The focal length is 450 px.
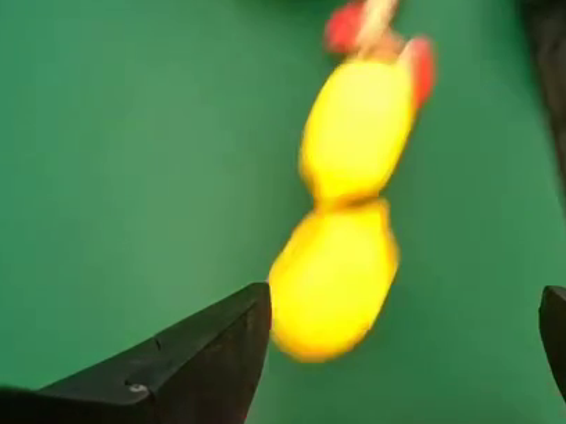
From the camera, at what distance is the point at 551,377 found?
84 millimetres

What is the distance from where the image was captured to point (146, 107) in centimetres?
24.0

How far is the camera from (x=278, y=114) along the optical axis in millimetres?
237

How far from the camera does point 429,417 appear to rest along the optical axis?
0.700 feet

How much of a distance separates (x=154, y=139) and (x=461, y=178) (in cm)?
15.9

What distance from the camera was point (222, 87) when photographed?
0.240 m

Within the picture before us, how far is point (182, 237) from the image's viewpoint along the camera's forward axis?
0.231m

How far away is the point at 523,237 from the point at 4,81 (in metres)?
0.275

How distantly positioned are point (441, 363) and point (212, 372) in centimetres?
17.1

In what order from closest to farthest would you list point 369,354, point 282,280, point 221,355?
point 221,355
point 282,280
point 369,354

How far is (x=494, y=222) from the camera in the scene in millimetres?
225

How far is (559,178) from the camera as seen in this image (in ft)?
0.742

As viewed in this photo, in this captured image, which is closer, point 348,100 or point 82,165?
point 348,100

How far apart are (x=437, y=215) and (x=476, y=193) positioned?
0.025 m

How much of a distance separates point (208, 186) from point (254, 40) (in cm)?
8.1

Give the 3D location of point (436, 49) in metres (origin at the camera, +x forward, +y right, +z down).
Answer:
(0.238, 0.084, -0.089)

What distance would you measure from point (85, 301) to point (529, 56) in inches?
10.43

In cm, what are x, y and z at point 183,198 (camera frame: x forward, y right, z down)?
(23.3, -4.8, -0.6)

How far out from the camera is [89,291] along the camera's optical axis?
0.751 ft

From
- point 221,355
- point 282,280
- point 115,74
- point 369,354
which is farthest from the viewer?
point 115,74

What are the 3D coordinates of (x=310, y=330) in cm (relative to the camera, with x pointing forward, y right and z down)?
(17.8, 1.1, 4.7)

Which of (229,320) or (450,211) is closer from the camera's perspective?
(229,320)
